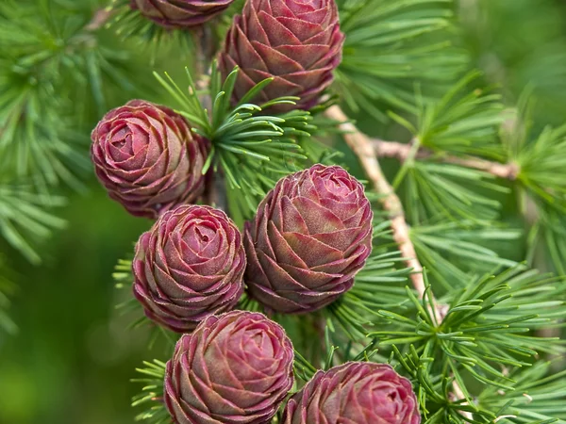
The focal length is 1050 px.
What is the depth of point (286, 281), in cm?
17.5
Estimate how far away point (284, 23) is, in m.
0.18
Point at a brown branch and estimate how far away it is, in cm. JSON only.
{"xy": [391, 207], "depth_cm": 21.4}
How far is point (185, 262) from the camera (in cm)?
17.0
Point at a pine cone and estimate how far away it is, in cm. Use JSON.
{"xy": [308, 240], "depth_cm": 17.1}
